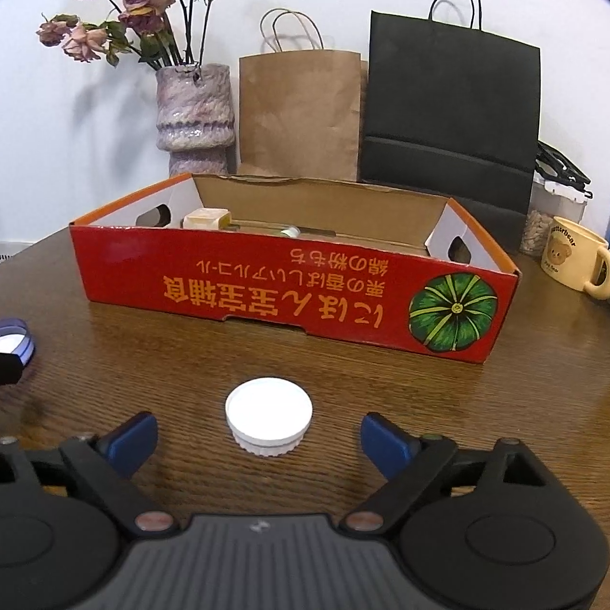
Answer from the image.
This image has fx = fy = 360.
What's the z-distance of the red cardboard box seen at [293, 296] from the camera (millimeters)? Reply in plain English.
The red cardboard box seen at [293, 296] has a depth from the camera of 228mm.

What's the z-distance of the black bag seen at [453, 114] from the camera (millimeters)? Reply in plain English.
The black bag seen at [453, 114] has a depth from the camera of 362mm.

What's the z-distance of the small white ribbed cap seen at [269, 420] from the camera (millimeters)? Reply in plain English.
The small white ribbed cap seen at [269, 420] has a depth from the camera of 161mm.

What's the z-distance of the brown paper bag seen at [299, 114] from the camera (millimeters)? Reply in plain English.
The brown paper bag seen at [299, 114] has a depth from the camera of 473mm.

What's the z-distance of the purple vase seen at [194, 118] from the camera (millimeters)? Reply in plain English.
The purple vase seen at [194, 118] has a depth from the camera of 473mm.

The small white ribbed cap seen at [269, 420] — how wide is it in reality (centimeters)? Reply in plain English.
Width-wise, the small white ribbed cap seen at [269, 420] comes in at 4.0cm.

